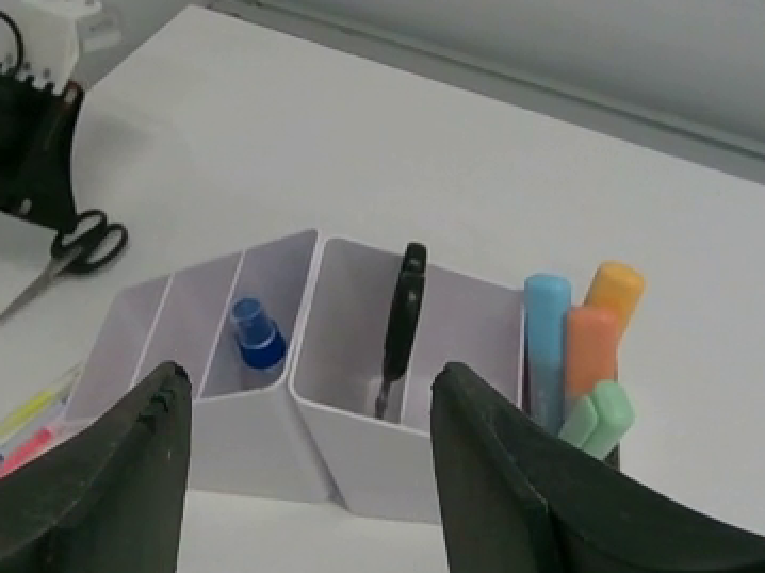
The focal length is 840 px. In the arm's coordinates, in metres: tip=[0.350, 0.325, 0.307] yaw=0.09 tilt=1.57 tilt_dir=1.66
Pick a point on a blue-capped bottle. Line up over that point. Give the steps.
Blue-capped bottle: at (261, 344)
Spot straight below the gripper: below the picture
Error right in the picture ~ -0.065 m
Error up in the picture ~ 0.161 m
Picture right, in the arm's axes = (cos(yaw), sin(yaw)) = (cos(0.09), sin(0.09)) = (0.996, 0.090)
Picture up, in the arm's axes = (-sin(yaw), cos(yaw)) = (-0.090, 0.996)
Move = error right * picture right + error up * picture up = -0.065 * (0.996, 0.090) + 0.161 * (-0.090, 0.996) = (-0.079, 0.155) m
Goal = tip + move = (0.350, 0.325) + (-0.079, 0.155) = (0.271, 0.480) m
Distance to move = sqrt((-0.079)**2 + 0.155**2) = 0.174 m
Lined up before the move (within 0.02 m)? 0.174 >= 0.02, so no
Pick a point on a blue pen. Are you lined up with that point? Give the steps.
Blue pen: at (546, 290)
Spot straight below the gripper: below the picture
Error right in the picture ~ 0.076 m
Error up in the picture ~ 0.176 m
Picture right, in the arm's axes = (cos(yaw), sin(yaw)) = (cos(0.09), sin(0.09)) = (0.996, 0.090)
Picture up, in the arm's axes = (-sin(yaw), cos(yaw)) = (-0.090, 0.996)
Move = error right * picture right + error up * picture up = 0.076 * (0.996, 0.090) + 0.176 * (-0.090, 0.996) = (0.060, 0.182) m
Goal = tip + move = (0.350, 0.325) + (0.060, 0.182) = (0.410, 0.507) m
Distance to move = sqrt(0.060**2 + 0.182**2) = 0.192 m
Lined up (within 0.02 m)? 0.192 >= 0.02, so no
